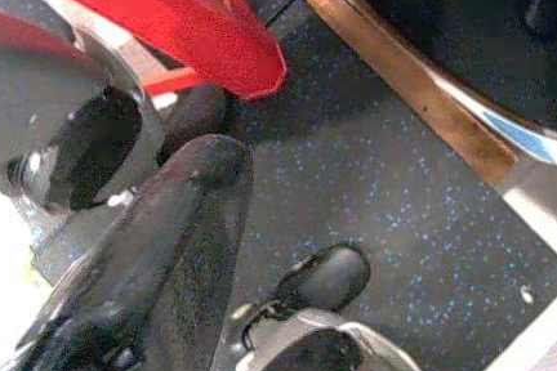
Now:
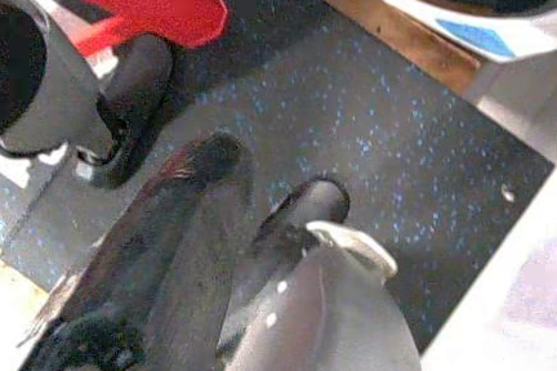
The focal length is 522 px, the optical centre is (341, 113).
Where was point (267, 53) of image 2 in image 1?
[316, 116]
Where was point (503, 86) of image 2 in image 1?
[536, 180]
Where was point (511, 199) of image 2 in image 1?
[528, 300]
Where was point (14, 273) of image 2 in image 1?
[39, 278]
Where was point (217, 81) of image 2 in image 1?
[264, 134]
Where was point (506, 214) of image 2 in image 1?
[521, 314]
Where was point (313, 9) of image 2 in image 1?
[367, 81]
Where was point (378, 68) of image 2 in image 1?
[419, 149]
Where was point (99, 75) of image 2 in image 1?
[158, 109]
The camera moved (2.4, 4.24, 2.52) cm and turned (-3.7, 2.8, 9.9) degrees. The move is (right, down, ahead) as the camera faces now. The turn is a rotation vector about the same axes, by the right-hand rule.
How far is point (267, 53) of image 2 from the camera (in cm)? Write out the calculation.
Match in image 1: (316, 116)
Lens distortion: small
With the camera's turn undone = (316, 116) rotated by (3.7, -2.8, -9.9) degrees = (288, 89)
Shift in y = 89 - 53 = 36 px
Pixels from centre = 89 - 113 = -24 px
Depth = (focal length * move down - pixels from centre * move ahead) / shift = (522 * 4.24 - (-24) * 2.52) / 36 = (2213.28 - (-60.48)) / 36 = 2273.76 / 36 = 63.2 cm
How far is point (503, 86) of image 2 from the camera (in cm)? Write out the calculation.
Match in image 1: (536, 180)
Lens distortion: small
With the camera's turn undone = (536, 180) rotated by (3.7, -2.8, -9.9) degrees = (512, 114)
Shift in y = 114 - 86 = 28 px
Pixels from centre = 114 - 113 = 1 px
Depth = (focal length * move down - pixels from centre * move ahead) / shift = (522 * 4.24 - 1 * 2.52) / 28 = (2213.28 - 2.52) / 28 = 2210.76 / 28 = 79.0 cm
